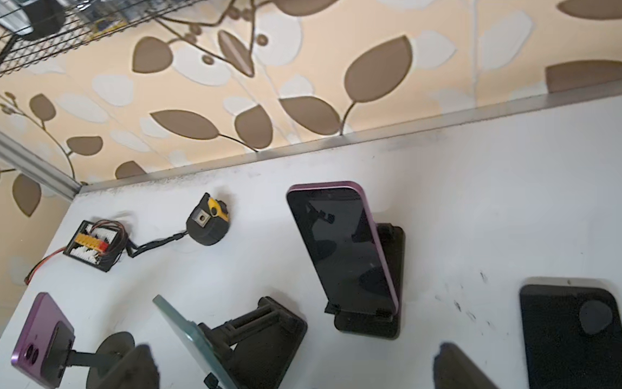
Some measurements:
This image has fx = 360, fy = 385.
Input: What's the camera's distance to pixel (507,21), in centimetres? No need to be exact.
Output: 39 centimetres
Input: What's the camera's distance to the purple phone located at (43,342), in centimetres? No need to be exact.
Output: 43 centimetres
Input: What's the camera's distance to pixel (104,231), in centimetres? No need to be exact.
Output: 66 centimetres
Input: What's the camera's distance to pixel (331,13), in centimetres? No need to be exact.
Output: 41 centimetres
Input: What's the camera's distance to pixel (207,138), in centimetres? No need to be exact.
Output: 63 centimetres
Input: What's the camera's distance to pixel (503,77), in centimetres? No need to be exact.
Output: 45 centimetres
